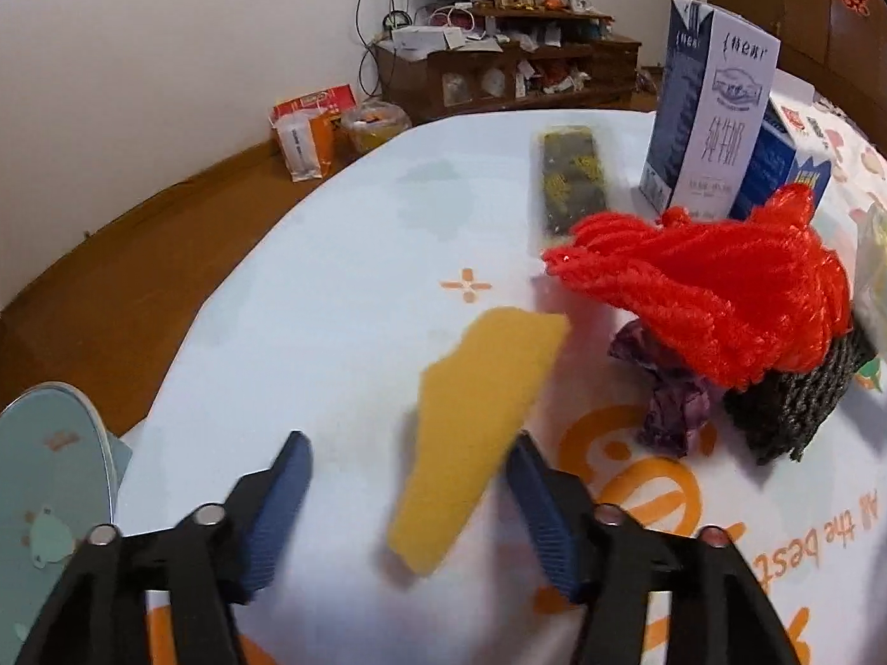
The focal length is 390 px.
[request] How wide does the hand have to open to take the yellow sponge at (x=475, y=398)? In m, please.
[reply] To fit around the yellow sponge at (x=475, y=398), the fingers should spread 0.026 meters.
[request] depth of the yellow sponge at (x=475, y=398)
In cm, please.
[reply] The estimated depth of the yellow sponge at (x=475, y=398) from the camera is 10.0 centimeters.
